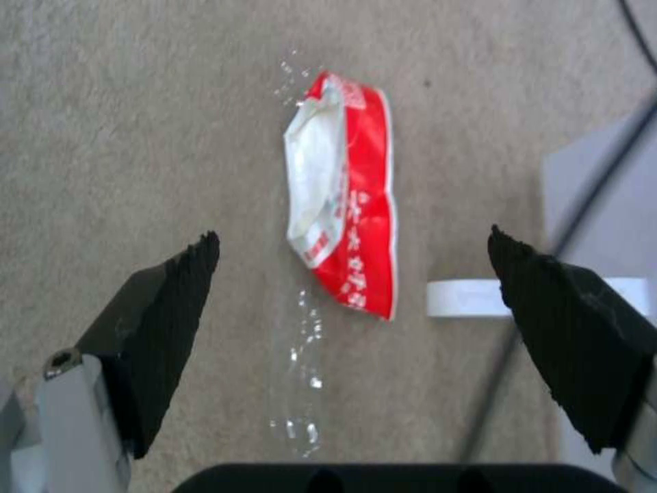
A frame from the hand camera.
Query: Distance from camera to the snack bag at pixel x=342, y=202: does it exceed 17 centimeters?
Result: Yes.
Query: Give me the range from the camera to pixel x=59, y=109.
Result: Approx. 24.4 centimeters.
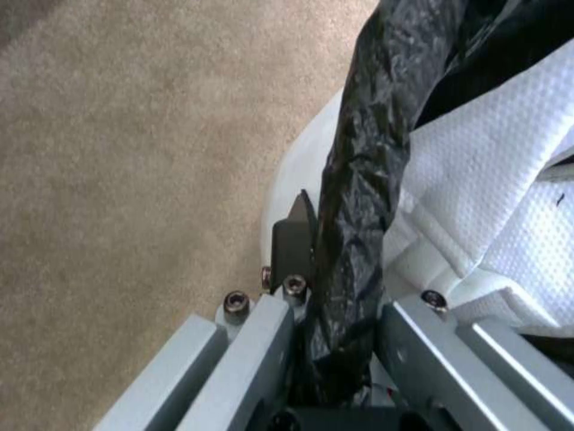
Query: Distance from camera to pixel x=235, y=117: does it exceed 100 centimeters?
Result: No.
Query: Give me the range from the camera to pixel x=88, y=89.
Result: Approx. 42.4 centimeters.
